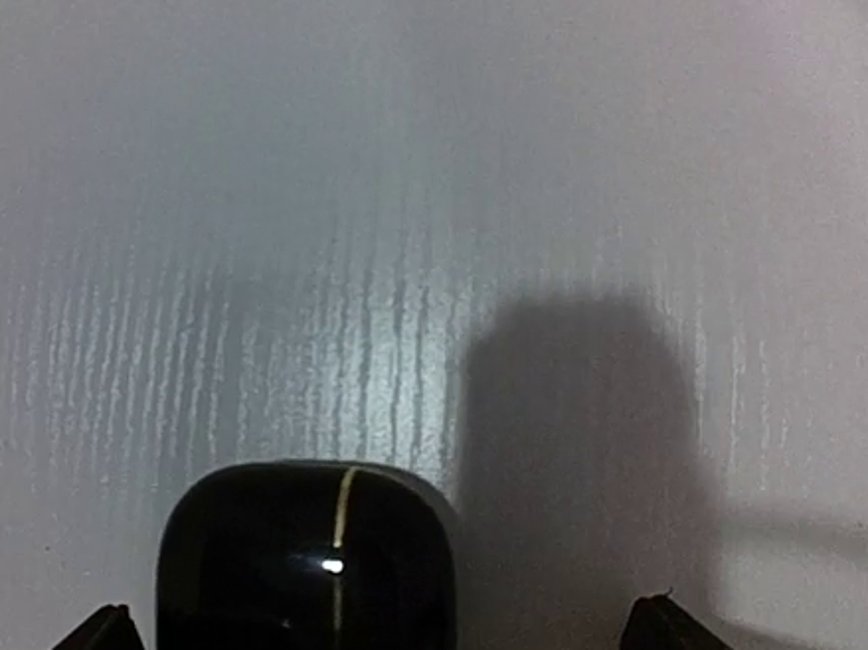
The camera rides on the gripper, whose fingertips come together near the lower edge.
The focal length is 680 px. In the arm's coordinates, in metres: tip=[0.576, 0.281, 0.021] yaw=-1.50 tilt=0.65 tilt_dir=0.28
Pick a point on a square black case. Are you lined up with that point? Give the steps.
Square black case: at (305, 609)
Going straight down, the gripper lands at: (382, 646)
Gap right in the picture ~ -0.007 m
Gap up in the picture ~ 0.010 m
Picture right, in the arm's axes = (cos(yaw), sin(yaw)) = (cos(-1.50), sin(-1.50)) = (0.071, -0.997)
Picture up, in the arm's axes = (-sin(yaw), cos(yaw)) = (0.997, 0.071)
Move = gap right * picture right + gap up * picture up = -0.007 * (0.071, -0.997) + 0.010 * (0.997, 0.071) = (0.009, 0.008) m
Target = tip + move = (0.576, 0.281) + (0.009, 0.008) = (0.585, 0.289) m
Distance to move = sqrt(0.009**2 + 0.008**2) = 0.012 m
Lined up (within 0.02 m)? 0.012 < 0.02, so yes
